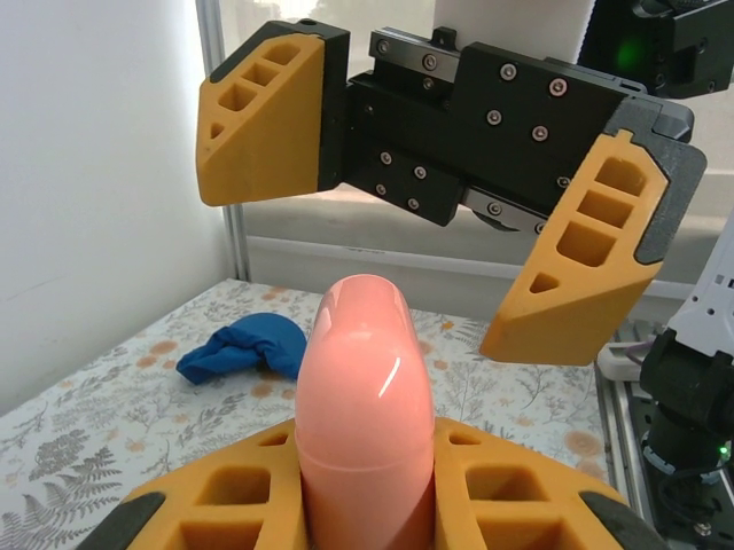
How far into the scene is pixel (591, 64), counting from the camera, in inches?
Maybe 8.7 inches.
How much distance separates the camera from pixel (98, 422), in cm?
About 55.6 centimeters.
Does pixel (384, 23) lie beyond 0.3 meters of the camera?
Yes
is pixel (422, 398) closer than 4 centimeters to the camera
No
